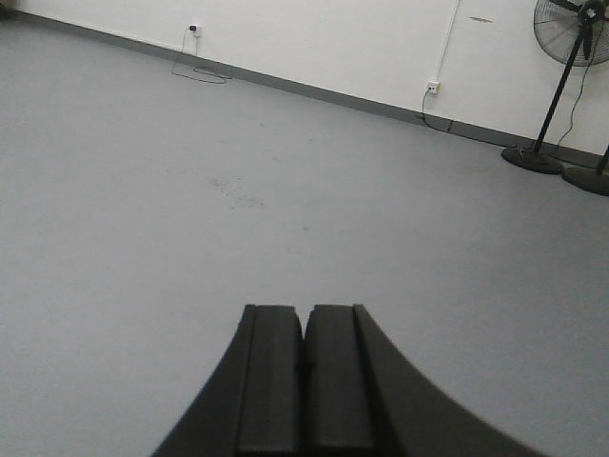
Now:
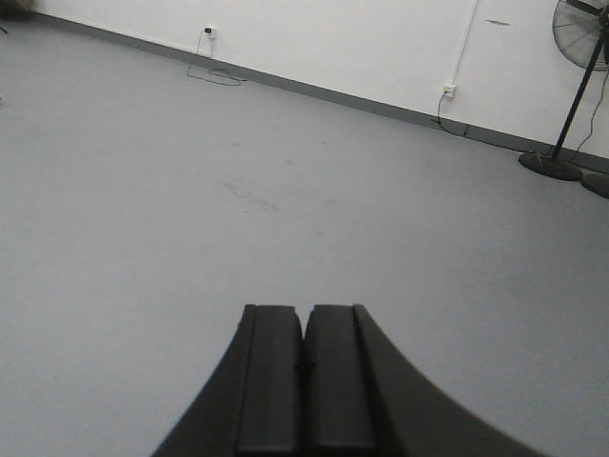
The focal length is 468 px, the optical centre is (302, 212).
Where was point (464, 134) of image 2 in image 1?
[448, 130]
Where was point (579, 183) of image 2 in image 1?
[559, 176]
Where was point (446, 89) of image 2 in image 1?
[430, 86]
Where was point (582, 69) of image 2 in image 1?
[562, 65]
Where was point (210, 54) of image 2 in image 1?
[195, 52]
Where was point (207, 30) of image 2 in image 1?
[192, 28]
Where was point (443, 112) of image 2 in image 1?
[428, 108]
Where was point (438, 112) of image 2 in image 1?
[422, 109]
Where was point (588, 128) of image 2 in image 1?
[568, 122]
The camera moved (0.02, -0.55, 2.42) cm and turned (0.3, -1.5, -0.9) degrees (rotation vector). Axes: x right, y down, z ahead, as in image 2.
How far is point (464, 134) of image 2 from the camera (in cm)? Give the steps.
Same point in image 1: (448, 130)
Lens distortion: small
Without the rotation = (448, 130) rotated by (-0.3, 1.5, 0.9) degrees = (463, 134)
Parallax in x = 463 − 464 = -1 px, too small to triangulate
Estimated depth ≈ 352.6 cm
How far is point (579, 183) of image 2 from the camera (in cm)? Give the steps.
Same point in image 1: (559, 176)
Lens distortion: small
Without the rotation = (559, 176) rotated by (-0.3, 1.5, 0.9) degrees = (576, 182)
Parallax in x = 576 − 579 = -3 px, too small to triangulate
Estimated depth ≈ 295.4 cm
